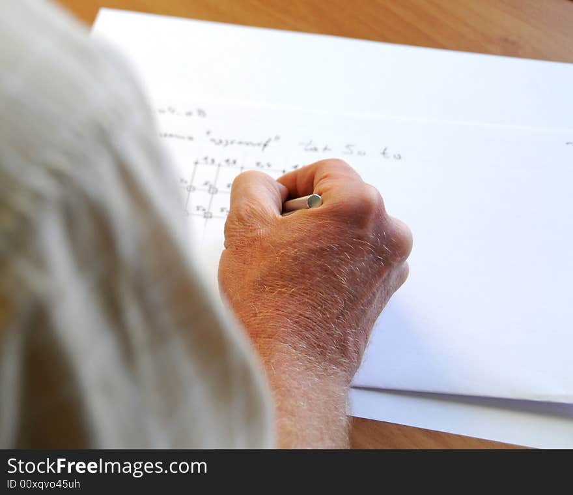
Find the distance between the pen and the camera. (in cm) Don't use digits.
thirty-eight centimetres
